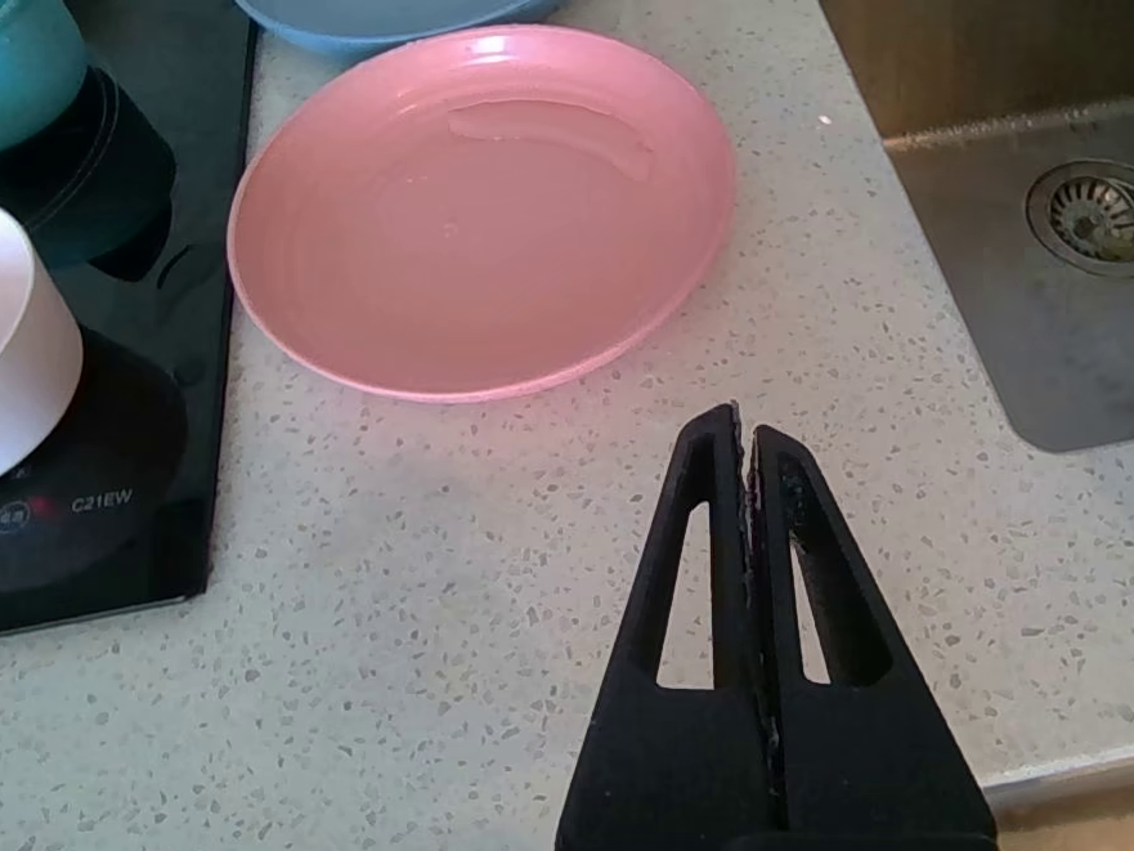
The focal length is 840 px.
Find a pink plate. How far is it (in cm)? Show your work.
Pixel: (480, 213)
Edges: (230, 265), (734, 164)
Apparent span = sqrt((734 - 230)^2 + (265 - 164)^2) = 514 px
Physical span ≈ 20.2 cm
Distance from the camera = focal length * physical span / apparent span = 840 * 20.2 / 514 = 33.0 cm
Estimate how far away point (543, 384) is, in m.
0.297
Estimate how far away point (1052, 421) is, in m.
0.304
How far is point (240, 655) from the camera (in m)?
0.278
